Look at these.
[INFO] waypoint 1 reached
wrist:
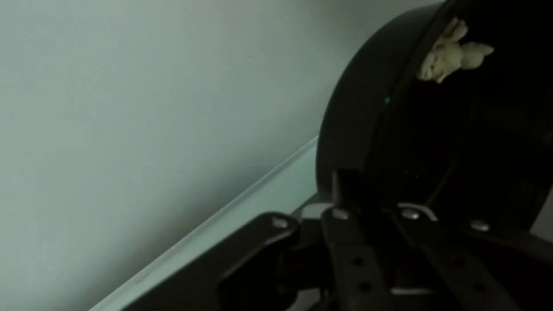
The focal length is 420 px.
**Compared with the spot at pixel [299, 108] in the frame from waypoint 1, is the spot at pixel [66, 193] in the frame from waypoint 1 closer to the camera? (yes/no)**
yes

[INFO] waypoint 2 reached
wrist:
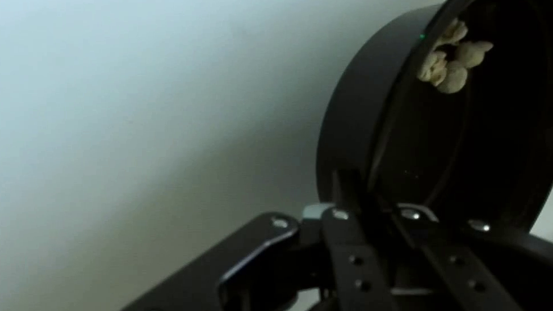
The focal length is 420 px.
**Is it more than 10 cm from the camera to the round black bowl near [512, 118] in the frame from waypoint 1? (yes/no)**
yes

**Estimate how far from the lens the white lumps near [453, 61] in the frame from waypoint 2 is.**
22.5 cm

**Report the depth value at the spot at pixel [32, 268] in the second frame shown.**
20.5 cm

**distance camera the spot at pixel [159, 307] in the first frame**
8.8 cm

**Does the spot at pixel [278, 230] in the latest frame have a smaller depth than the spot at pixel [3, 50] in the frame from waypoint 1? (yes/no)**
yes

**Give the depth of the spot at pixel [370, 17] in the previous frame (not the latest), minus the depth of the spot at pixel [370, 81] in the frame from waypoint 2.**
13.6 cm

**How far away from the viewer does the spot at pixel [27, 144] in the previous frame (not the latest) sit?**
20.2 cm

